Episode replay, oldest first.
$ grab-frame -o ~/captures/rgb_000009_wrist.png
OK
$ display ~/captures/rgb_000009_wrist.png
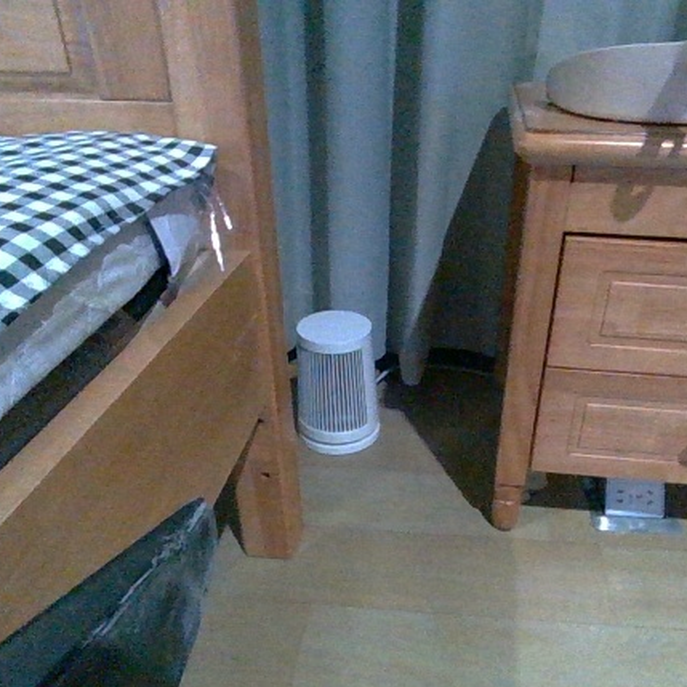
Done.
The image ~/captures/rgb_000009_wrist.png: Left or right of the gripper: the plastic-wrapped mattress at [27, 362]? Left.
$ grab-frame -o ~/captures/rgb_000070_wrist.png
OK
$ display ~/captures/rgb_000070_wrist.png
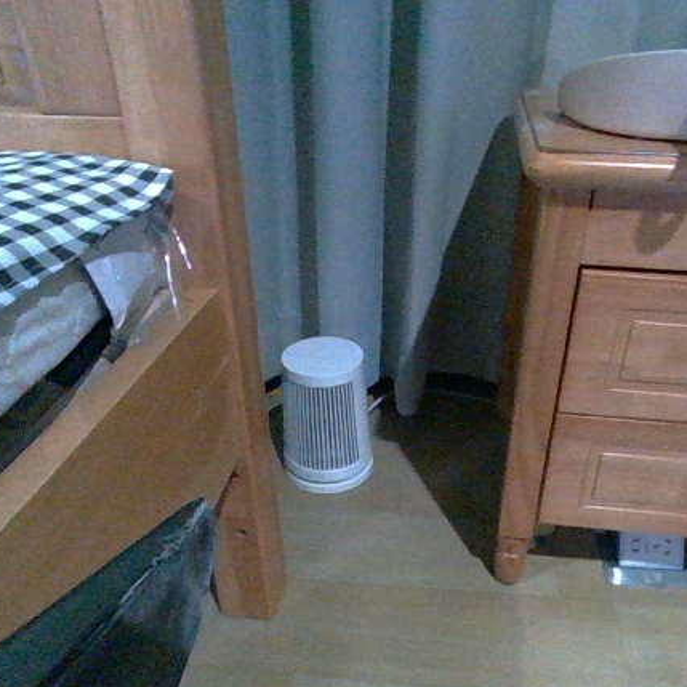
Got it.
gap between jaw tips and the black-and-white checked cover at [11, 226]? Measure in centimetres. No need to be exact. 31 centimetres.
